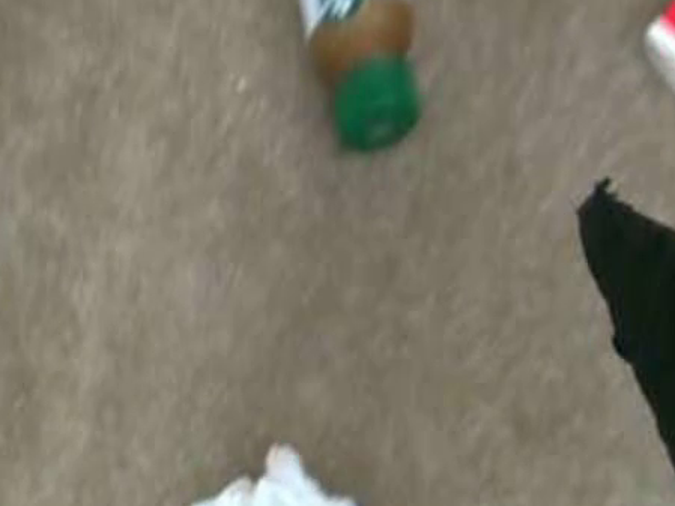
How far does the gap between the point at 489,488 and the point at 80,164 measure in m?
0.23

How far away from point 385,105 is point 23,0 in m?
0.20

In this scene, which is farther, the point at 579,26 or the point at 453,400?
the point at 579,26

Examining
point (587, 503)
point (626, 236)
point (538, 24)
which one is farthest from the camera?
point (538, 24)

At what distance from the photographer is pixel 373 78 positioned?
1.161 ft

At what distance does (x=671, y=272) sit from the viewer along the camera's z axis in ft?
0.36

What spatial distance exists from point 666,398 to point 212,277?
25.9 centimetres

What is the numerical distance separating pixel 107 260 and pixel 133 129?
0.05m

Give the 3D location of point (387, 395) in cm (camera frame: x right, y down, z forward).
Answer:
(2.1, 4.9, 34.6)

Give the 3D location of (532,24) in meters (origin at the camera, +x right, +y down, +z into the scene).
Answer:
(0.103, -0.092, 0.412)

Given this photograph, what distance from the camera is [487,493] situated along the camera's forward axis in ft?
1.12

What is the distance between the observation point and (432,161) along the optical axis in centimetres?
38.1

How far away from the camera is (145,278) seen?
1.129ft

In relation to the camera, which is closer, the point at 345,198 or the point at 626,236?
the point at 626,236

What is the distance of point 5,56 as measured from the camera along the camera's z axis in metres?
0.36

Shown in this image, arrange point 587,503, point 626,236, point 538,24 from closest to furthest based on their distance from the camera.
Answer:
1. point 626,236
2. point 587,503
3. point 538,24

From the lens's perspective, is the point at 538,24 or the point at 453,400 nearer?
the point at 453,400

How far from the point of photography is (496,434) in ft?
1.14

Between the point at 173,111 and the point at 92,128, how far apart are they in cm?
4.2

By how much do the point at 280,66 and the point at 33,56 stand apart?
0.13 meters

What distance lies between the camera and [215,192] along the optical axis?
36.1 centimetres

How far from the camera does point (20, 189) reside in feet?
1.14

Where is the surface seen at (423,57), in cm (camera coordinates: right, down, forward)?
(4.4, -7.7, 39.7)
